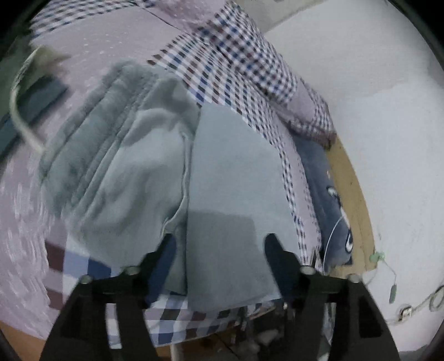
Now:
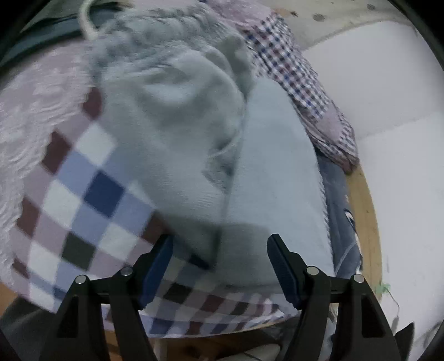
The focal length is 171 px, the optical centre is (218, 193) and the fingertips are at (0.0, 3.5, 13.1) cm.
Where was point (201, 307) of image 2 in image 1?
[191, 319]
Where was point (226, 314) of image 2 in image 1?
[213, 319]
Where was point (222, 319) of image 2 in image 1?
[212, 323]
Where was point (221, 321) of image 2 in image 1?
[211, 324]
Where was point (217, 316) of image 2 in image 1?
[207, 321]
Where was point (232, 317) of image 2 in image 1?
[219, 320]
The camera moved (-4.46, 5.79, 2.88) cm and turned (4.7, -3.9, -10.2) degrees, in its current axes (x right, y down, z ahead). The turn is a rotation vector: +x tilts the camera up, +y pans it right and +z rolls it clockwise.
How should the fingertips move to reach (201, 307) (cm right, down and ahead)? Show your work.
Same point in image 1: (191, 319)
Lens distortion: too large to triangulate
Depth by eye ~ 13.6 cm
Right of the camera ~ -1.6 cm
Down from the camera ~ 10.9 cm
From the fingertips = (right, down, depth) - fingertips = (-1.6, 10.9, 13.6) - (0.0, 3.5, 13.1) = (-1.6, 7.4, 0.5) cm
Between the fingers? no
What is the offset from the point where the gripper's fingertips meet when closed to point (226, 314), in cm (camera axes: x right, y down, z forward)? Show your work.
Same point in image 1: (213, 319)
Lens distortion: too large to triangulate
Depth by eye ~ 15.7 cm
Right of the camera ~ 0.9 cm
Down from the camera ~ 13.5 cm
From the fingertips = (right, down, depth) - fingertips = (0.9, 13.5, 15.7) - (0.0, 3.5, 13.1) = (0.9, 10.0, 2.6) cm
Between the fingers? no
